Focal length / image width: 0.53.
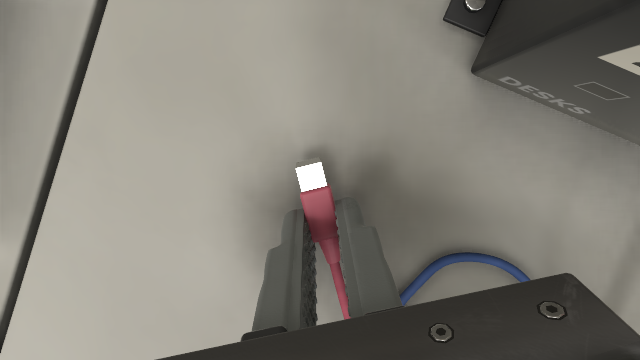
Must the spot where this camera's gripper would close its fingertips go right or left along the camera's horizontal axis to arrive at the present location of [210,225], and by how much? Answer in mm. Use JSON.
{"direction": "left", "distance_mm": 61}

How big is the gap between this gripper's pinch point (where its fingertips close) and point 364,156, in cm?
4.0

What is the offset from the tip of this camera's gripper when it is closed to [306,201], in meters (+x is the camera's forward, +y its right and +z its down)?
(-0.011, -0.008, -0.010)

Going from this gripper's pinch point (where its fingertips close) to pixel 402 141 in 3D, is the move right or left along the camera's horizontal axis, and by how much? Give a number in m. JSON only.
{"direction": "right", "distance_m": 0.040}

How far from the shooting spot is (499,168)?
17.5cm

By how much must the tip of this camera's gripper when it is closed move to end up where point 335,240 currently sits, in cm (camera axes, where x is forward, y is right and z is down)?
(-0.6, 0.5, 0.8)

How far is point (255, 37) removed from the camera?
0.564 feet

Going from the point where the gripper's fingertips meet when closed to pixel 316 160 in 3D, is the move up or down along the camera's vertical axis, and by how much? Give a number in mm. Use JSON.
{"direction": "up", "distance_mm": 28}

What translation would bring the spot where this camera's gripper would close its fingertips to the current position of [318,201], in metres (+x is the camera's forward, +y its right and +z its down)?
(-0.011, -0.003, -0.010)

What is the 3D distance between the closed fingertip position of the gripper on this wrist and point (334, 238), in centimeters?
1.0

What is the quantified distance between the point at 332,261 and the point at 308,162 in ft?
0.154

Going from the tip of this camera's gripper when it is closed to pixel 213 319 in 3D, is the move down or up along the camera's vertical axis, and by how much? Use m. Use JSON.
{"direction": "down", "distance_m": 0.058}

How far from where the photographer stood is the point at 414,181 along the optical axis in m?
0.178

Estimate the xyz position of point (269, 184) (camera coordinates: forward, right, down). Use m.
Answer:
(0.181, -0.027, 0.002)

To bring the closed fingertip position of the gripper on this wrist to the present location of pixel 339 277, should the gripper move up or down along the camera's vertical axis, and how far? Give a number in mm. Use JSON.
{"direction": "down", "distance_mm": 26}

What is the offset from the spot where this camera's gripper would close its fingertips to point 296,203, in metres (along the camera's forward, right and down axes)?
(0.019, -0.015, -0.007)

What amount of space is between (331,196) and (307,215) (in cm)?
1.4

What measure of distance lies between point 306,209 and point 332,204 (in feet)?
0.039

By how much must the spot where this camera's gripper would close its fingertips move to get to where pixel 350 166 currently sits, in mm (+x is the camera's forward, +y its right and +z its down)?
(15, 14, -27)

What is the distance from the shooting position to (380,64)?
0.561ft
